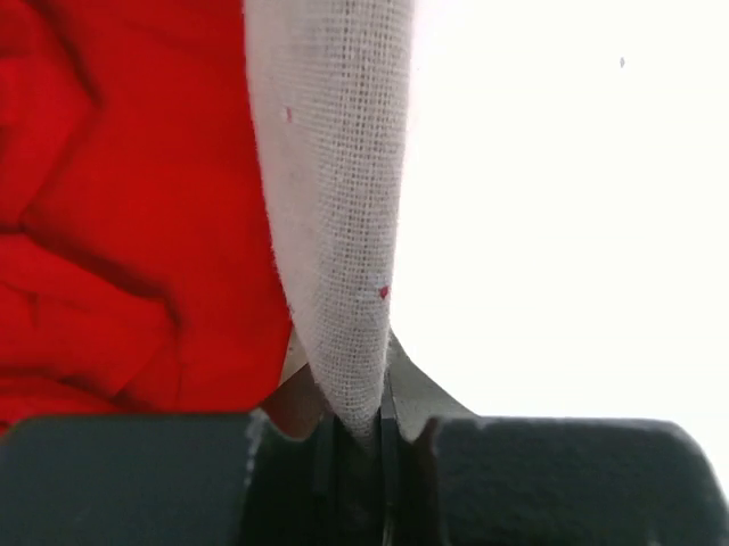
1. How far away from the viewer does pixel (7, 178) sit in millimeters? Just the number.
188
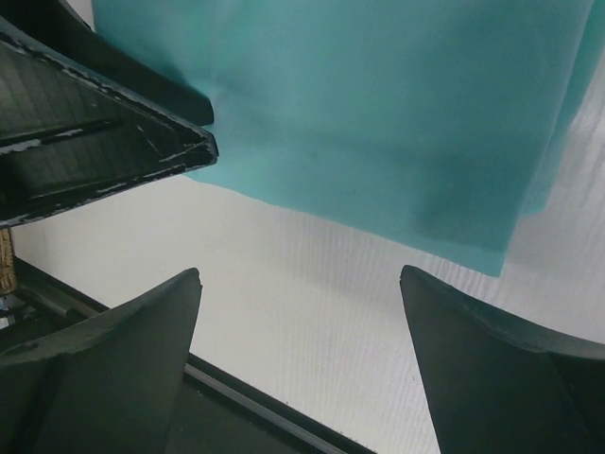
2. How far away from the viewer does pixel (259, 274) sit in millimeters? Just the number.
254
